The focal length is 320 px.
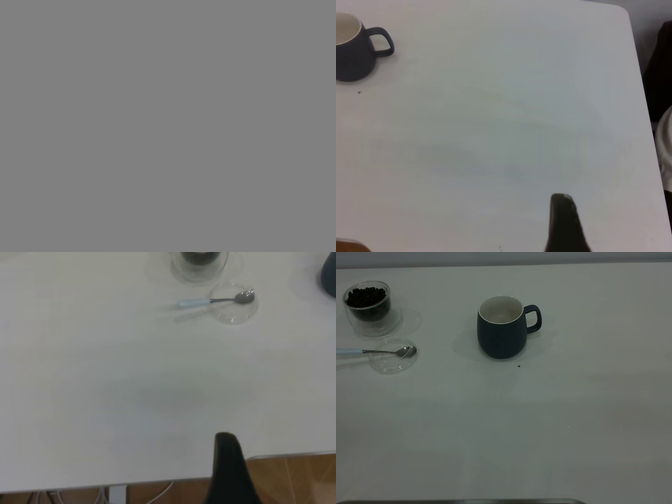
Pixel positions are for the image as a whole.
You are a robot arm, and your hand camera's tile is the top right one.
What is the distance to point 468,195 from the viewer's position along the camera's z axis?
0.474 m

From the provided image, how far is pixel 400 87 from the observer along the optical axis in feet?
1.848

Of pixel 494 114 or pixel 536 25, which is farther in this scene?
pixel 536 25

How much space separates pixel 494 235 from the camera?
44.8cm

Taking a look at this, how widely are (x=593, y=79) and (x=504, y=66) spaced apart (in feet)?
0.555

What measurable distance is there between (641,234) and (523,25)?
0.446 m

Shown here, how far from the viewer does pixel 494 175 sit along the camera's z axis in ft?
1.616

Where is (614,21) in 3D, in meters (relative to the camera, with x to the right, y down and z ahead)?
(0.243, -0.231, 0.691)

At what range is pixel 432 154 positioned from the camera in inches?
19.80

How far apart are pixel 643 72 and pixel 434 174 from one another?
2.538 ft

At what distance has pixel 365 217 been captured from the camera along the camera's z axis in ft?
1.467

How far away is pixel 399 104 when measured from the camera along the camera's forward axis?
545 millimetres

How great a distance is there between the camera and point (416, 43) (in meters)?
0.618

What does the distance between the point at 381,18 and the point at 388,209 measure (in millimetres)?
394

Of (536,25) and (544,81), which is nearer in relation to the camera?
(544,81)

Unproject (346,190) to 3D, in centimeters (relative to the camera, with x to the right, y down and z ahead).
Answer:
(-22.2, 9.0, 46.5)

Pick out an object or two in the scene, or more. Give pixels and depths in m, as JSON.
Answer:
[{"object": "grey cup", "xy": [352, 49], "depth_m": 0.491}]

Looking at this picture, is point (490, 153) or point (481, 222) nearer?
point (481, 222)
